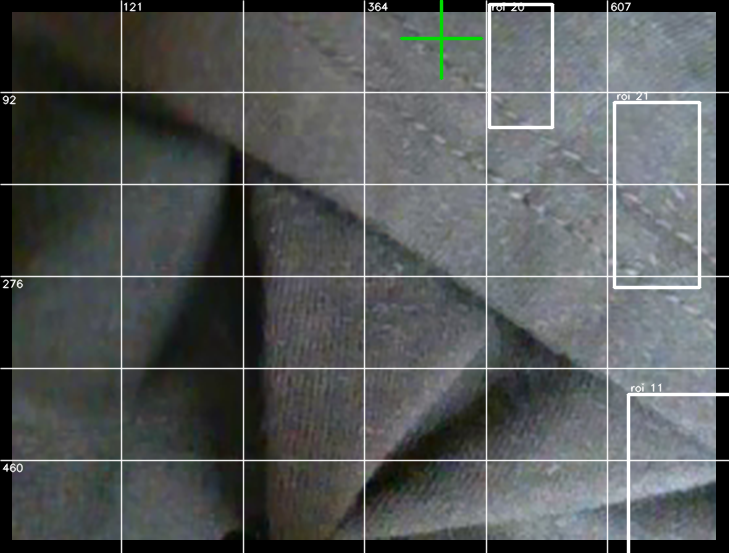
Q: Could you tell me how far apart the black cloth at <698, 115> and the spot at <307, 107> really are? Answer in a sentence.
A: A string stretched from the black cloth at <698, 115> to the spot at <307, 107> would measure 47 millimetres.
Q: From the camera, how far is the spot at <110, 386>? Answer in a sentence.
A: The spot at <110, 386> has a depth from the camera of 100 millimetres.
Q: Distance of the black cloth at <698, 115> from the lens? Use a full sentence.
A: The distance from the camera to the black cloth at <698, 115> comes out to 104 millimetres.
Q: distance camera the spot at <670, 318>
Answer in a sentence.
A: The estimated depth of the spot at <670, 318> from the camera is 109 millimetres.
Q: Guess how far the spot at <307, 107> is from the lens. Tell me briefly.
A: The depth at the spot at <307, 107> is 93 millimetres.
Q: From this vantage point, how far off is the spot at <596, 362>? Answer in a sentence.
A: Along the camera's viewing axis, the spot at <596, 362> is 108 millimetres out.
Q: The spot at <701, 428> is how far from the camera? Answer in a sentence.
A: Seen from the camera, the spot at <701, 428> lies at a depth of 113 millimetres.
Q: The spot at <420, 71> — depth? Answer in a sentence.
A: The spot at <420, 71> appears at a camera distance of 96 millimetres.
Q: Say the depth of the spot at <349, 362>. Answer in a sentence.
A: From where the picture was taken, the spot at <349, 362> is about 101 millimetres away.
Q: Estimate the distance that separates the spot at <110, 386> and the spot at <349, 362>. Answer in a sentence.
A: The spot at <110, 386> and the spot at <349, 362> sit about 29 millimetres from each other.
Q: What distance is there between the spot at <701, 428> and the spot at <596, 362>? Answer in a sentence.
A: Measured in 3D, the distance from the spot at <701, 428> to the spot at <596, 362> is 18 millimetres.
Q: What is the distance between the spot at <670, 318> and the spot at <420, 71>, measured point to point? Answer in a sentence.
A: The distance from the spot at <670, 318> to the spot at <420, 71> is 44 millimetres.
